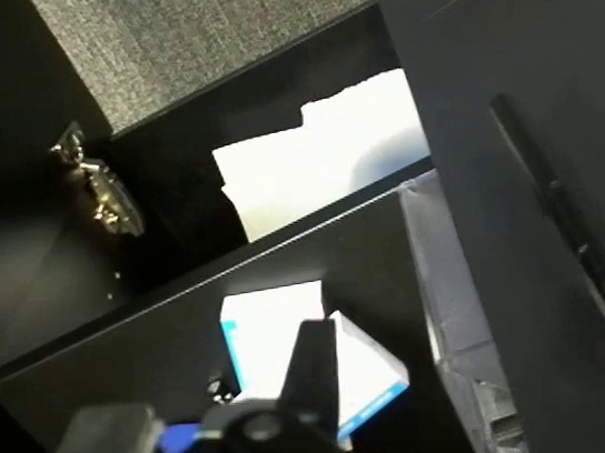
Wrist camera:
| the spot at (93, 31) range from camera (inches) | 37 |
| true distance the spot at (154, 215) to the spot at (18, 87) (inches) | 8 |
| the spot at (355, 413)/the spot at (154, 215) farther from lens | spot at (154, 215) |
